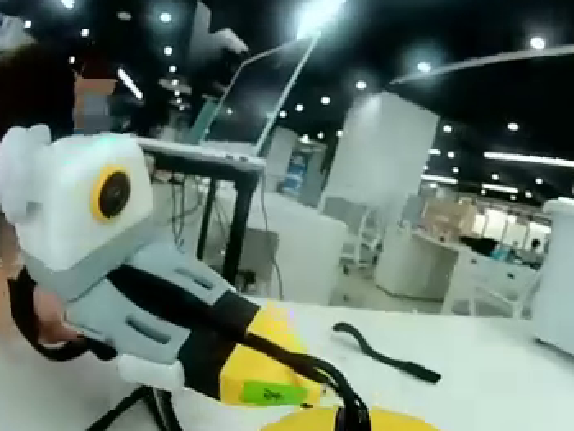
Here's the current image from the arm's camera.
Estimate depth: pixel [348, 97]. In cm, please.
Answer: 529.0 cm
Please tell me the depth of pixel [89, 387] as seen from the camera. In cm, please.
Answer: 20.0 cm
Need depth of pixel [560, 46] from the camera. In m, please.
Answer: 2.013 m
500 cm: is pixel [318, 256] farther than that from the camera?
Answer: no
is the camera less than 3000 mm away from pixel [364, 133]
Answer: no
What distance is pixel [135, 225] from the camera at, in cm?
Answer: 17.4 cm
